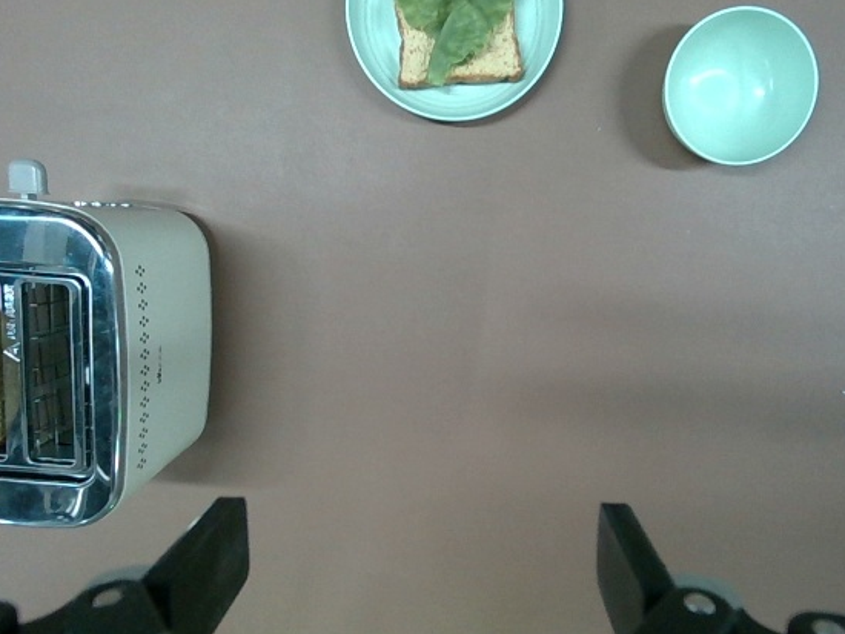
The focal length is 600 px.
- In this image, how far are the gripper's fingertips from the toaster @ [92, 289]? Use a full sentence.
- From the fingertips, the distance to the toaster comes to 14.9 inches.
